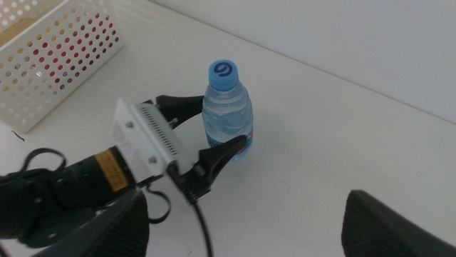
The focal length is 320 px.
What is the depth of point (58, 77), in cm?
48.6
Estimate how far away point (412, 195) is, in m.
0.418
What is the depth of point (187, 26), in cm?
60.2
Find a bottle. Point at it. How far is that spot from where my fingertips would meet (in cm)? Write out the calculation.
Where the fingertips would meet: pixel (243, 217), depth: about 11.9 cm
Bottle: pixel (226, 111), depth: about 35.7 cm
Ahead = object depth - fingertip depth = 35.7 - 11.9 = 23.8 cm
Right of the fingertips: about -0.3 cm
Down from the fingertips: about -5.2 cm
Total distance = sqrt(ahead^2 + right^2 + down^2) = sqrt(23.8^2 + (-0.3)^2 + (-5.2)^2) = 24.4 cm
